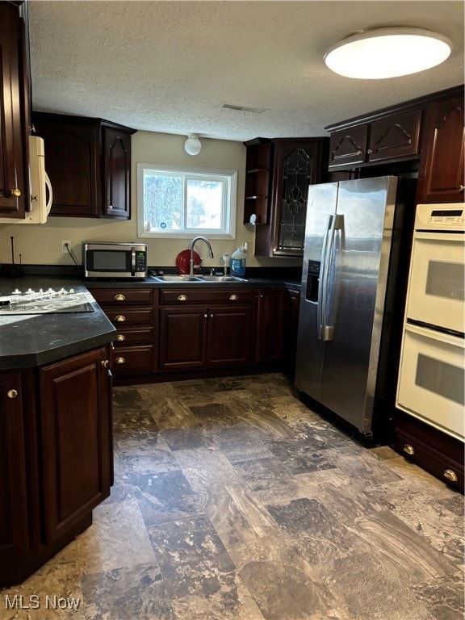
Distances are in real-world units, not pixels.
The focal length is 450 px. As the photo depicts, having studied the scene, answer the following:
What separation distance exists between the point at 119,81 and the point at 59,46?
0.53 meters

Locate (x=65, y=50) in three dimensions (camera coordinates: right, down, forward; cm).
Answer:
(-81, -126, 219)

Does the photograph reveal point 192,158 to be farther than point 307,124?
Yes

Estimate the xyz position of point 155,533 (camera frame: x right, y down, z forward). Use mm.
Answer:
(-347, 1006, 2041)

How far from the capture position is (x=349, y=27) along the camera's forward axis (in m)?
1.83

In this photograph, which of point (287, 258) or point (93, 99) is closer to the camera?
point (93, 99)

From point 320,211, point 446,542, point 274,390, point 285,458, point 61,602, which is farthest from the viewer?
point 274,390

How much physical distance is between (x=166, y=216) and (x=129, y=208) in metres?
0.46

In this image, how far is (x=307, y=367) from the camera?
3520 millimetres

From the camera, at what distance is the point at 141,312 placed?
12.5 feet

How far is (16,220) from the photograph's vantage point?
7.30 ft

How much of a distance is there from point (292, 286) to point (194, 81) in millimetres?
2025

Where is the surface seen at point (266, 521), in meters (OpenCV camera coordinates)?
(0.16, 1.01, 2.16)

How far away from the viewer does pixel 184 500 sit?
2289mm

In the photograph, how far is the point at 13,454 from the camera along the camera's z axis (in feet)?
5.33

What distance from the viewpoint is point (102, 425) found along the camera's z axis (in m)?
1.99

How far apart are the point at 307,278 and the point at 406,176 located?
0.99 metres

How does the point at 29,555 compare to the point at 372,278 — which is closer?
the point at 29,555

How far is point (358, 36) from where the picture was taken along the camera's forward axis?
1.85 m

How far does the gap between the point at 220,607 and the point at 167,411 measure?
1846mm

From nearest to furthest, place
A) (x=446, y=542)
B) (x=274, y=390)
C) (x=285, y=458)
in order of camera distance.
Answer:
1. (x=446, y=542)
2. (x=285, y=458)
3. (x=274, y=390)

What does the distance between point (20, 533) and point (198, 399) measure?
6.78ft

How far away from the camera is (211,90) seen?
273 centimetres
